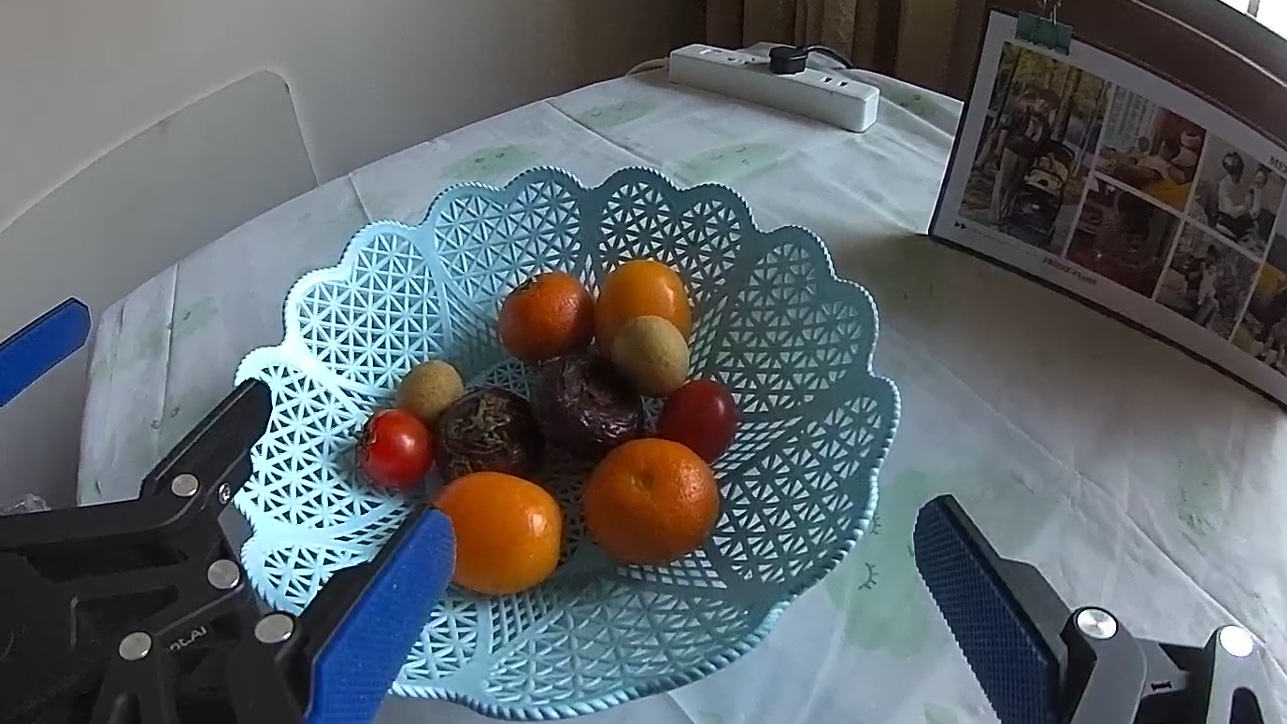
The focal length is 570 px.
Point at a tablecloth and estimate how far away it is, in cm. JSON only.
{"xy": [1065, 473], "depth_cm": 19.6}
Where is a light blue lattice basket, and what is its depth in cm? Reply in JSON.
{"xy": [784, 323], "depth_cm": 20.9}
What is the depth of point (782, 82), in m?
0.430
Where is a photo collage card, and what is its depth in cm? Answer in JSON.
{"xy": [1149, 211], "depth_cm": 23.7}
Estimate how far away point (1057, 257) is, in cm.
27.6
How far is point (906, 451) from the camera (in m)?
0.206
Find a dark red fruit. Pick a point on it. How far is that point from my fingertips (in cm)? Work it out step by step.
Where the fingertips would meet: pixel (690, 497), depth ≈ 12.9 cm
Dark red fruit: pixel (702, 417), depth ≈ 18.5 cm
Ahead = object depth - fingertip depth = 18.5 - 12.9 = 5.6 cm
Right of the fingertips ≈ 0.4 cm
Down from the fingertips ≈ -1.1 cm
Straight-line distance = sqrt(ahead^2 + right^2 + down^2) = sqrt(5.6^2 + 0.4^2 + (-1.1)^2) = 5.7 cm
